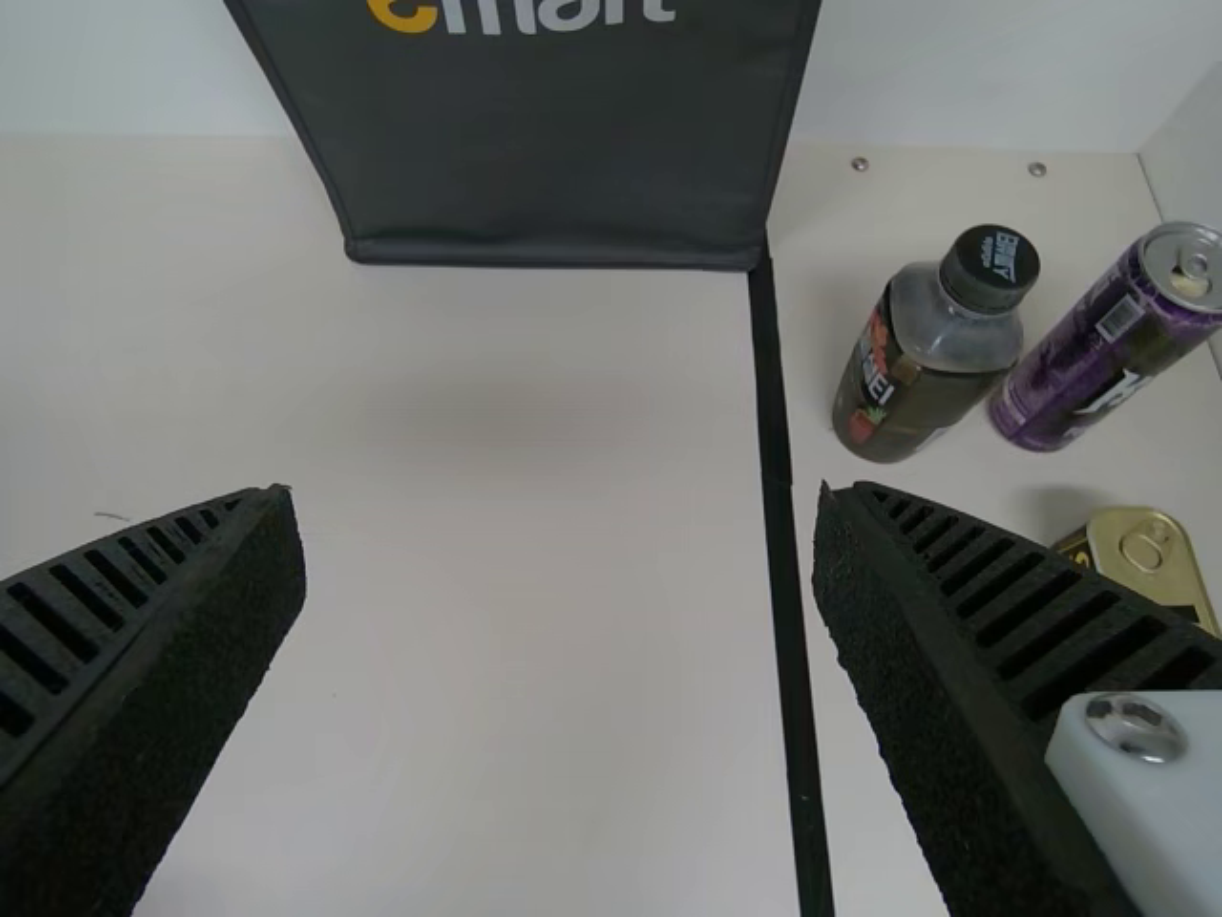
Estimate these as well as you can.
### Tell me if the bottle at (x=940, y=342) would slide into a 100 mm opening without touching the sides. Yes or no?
Yes.

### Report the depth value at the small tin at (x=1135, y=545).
About 413 mm.

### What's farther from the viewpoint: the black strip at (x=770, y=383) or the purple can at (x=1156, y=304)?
The black strip.

